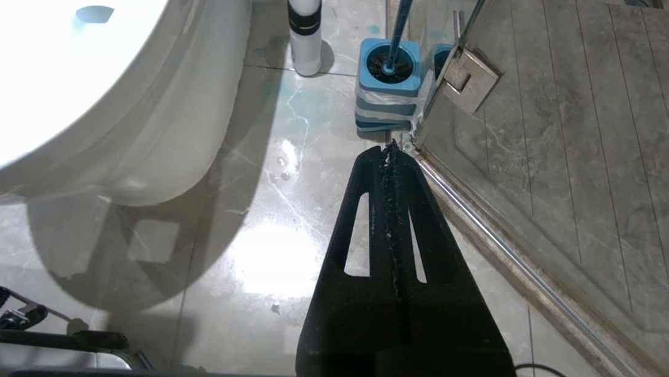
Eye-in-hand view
[INFO] camera-to-point [462, 216] distance: 27 inches
[INFO] point [7, 367] to the holder seen at [389, 78] dist: 24 inches
[INFO] relative depth point [526, 245] wrt point [127, 133]: 10 inches
[INFO] depth of the holder seen at [389, 78]: 25 inches
[INFO] farthest of point [668, 84] and point [261, 264]: point [261, 264]
[INFO] Euclidean distance point [462, 216] to point [609, 109]: 13 inches
[INFO] depth reading for point [7, 367]: 16 inches
[INFO] sensor-to-point [609, 109] distance: 15 inches
